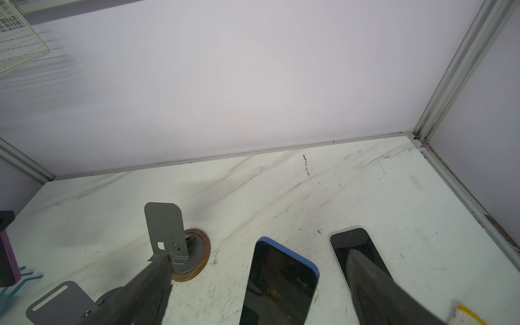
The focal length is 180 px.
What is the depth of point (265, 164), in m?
0.499
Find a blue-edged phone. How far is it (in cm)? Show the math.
Location: (281, 281)
Opposite edges: (248, 279), (314, 293)
Apparent size = sqrt((314 - 248)**2 + (293 - 279)**2) = 67 px
Real size ~ 7.7 cm
Depth = focal length * real size / apparent size = 180 * 7.7 / 67 = 20.7 cm
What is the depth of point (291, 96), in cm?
44.5
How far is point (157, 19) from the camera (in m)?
0.335
